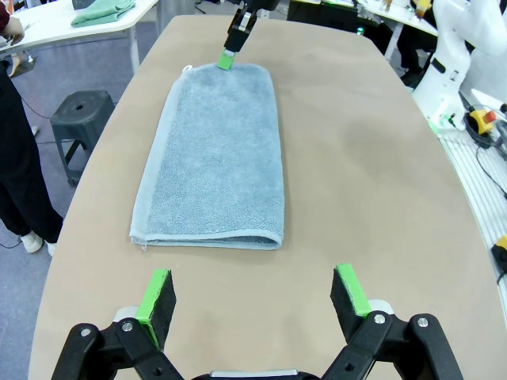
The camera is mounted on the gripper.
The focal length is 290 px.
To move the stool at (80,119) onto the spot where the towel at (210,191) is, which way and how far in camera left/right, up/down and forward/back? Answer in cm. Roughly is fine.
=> right by 71 centimetres, down by 33 centimetres, back by 73 centimetres
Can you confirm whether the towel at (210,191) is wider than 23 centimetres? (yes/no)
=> no
